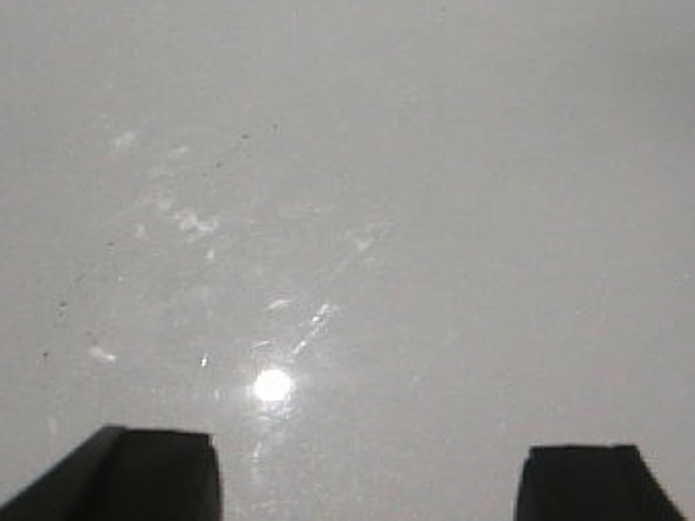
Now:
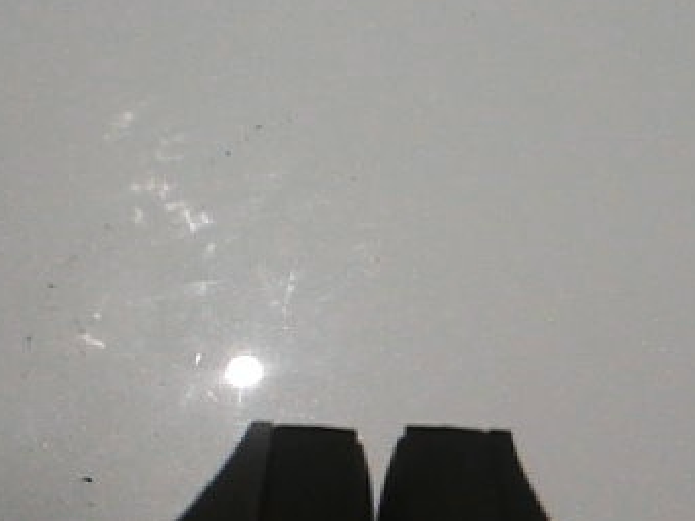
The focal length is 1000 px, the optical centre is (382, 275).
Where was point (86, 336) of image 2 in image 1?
[99, 347]
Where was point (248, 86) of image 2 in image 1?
[235, 98]
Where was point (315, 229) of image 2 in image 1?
[309, 227]
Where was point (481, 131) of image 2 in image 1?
[463, 118]
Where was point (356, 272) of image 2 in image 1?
[352, 263]
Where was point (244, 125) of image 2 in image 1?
[234, 135]
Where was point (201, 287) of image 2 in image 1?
[204, 291]
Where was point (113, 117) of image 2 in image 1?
[109, 141]
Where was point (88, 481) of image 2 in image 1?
hidden
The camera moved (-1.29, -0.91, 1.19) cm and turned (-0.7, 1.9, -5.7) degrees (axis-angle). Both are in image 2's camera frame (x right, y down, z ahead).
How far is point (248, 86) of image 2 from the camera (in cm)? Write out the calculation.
Match in image 1: (235, 98)
Lens distortion: small
With the camera's turn undone = (235, 98) rotated by (0.7, -1.9, 5.7) degrees = (220, 69)
Disparity in x = 220 - 248 = -28 px
Pixels from centre = 220 - 382 = -162 px
Depth = (focal length * move right - pixels from centre * move ahead) / disparity = (1000 * (-1.29) - (-162) * 1.19) / (-28) = (-1290 - (-192.78)) / (-28) = -1097.22 / (-28) = 39.2 cm
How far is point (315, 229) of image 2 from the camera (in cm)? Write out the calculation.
Match in image 1: (309, 227)
Lens distortion: small
With the camera's turn undone = (309, 227) rotated by (0.7, -1.9, 5.7) degrees = (281, 206)
Disparity in x = 281 - 315 = -34 px
Pixels from centre = 281 - 382 = -101 px
Depth = (focal length * move right - pixels from centre * move ahead) / disparity = (1000 * (-1.29) - (-101) * 1.19) / (-34) = (-1290 - (-120.19)) / (-34) = -1169.81 / (-34) = 34.4 cm
